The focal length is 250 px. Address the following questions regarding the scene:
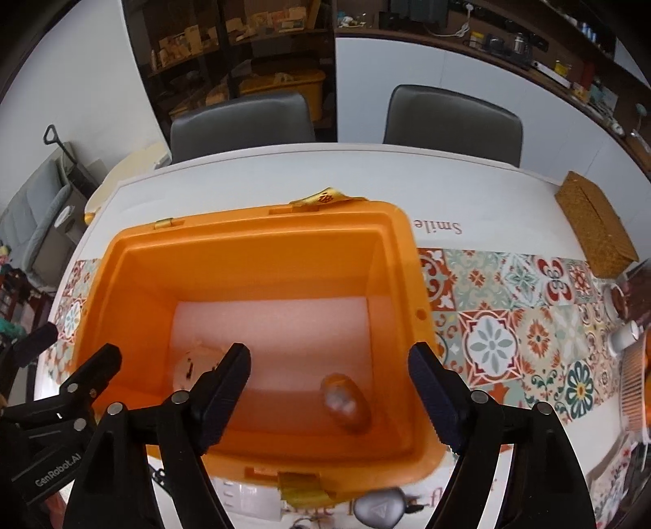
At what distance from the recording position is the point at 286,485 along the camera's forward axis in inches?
3.55

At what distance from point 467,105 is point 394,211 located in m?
0.512

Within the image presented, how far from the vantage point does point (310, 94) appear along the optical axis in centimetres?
85.6

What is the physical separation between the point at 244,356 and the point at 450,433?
88 mm

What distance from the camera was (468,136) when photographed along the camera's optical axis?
469 mm

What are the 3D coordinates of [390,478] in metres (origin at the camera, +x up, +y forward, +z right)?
(-0.102, 0.096, 0.032)

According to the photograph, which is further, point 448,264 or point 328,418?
point 448,264

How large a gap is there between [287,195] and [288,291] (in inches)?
8.42

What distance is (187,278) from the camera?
245mm

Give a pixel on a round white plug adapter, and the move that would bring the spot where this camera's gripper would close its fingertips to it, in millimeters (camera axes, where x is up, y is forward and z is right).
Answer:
(191, 366), offset (-54, 94, -145)

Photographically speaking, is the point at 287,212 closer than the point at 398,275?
No

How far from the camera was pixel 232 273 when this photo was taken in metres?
0.241

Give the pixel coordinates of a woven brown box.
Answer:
[594, 224]

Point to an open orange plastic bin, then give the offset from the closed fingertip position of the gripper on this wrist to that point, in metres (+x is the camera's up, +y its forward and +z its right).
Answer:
[407, 285], offset (0.033, 0.025, 0.048)

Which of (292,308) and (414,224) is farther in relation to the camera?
(414,224)

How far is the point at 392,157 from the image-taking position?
47.1 cm

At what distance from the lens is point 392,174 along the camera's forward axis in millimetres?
440

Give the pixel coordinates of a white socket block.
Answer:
[248, 501]

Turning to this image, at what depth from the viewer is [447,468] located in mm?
198

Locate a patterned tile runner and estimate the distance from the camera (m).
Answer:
(509, 326), 0.278 m

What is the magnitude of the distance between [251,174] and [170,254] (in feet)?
1.018

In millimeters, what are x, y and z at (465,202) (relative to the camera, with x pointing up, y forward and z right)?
(145, 400, 251)
